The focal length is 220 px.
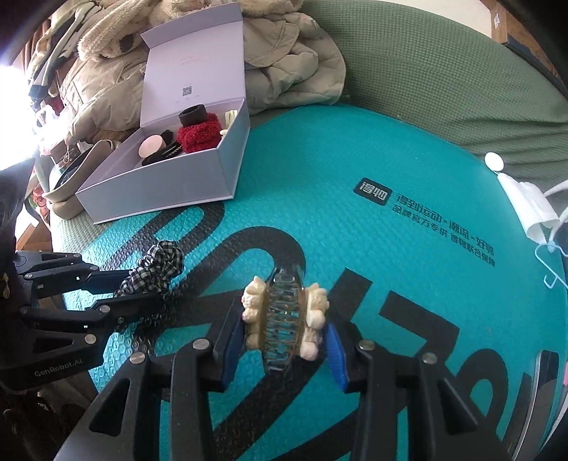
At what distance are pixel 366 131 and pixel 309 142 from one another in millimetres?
122

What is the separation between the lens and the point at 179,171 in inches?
7.54

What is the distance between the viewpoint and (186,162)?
18.5 centimetres

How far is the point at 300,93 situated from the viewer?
1.325 feet

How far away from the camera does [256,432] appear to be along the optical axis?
98 mm

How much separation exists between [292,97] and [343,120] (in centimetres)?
13.8

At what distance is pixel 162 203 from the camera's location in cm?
22.0

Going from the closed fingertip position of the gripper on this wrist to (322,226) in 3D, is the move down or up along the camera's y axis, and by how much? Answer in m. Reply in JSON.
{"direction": "up", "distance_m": 0.054}

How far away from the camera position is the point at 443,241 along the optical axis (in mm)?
176

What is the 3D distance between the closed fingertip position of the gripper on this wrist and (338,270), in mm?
61

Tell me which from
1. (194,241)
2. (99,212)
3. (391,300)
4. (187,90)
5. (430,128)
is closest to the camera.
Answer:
(391,300)

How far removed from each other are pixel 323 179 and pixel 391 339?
7.22 inches

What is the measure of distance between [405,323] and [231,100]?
406 mm

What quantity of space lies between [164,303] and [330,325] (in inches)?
5.35

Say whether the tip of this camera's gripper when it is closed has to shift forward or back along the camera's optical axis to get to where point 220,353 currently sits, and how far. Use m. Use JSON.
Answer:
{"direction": "back", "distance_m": 0.055}

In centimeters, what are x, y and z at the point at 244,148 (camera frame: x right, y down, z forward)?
(-5.6, -14.1, 29.3)

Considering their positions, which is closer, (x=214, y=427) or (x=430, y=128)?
(x=214, y=427)

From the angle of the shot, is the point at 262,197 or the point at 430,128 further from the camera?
the point at 430,128

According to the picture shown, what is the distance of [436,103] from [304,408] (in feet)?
1.955

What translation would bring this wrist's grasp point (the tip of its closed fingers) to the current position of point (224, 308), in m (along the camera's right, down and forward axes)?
(-0.044, 0.011, 0.025)

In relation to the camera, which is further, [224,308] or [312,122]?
[312,122]

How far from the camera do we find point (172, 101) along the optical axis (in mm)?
313

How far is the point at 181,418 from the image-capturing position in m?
0.041

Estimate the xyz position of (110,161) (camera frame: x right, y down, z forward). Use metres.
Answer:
(-0.281, -0.138, 0.254)

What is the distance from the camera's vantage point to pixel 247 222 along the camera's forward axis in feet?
0.676

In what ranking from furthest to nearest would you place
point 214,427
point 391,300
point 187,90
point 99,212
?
point 187,90 > point 99,212 > point 391,300 > point 214,427

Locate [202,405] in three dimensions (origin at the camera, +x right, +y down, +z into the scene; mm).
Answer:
(-24, 48, 49)
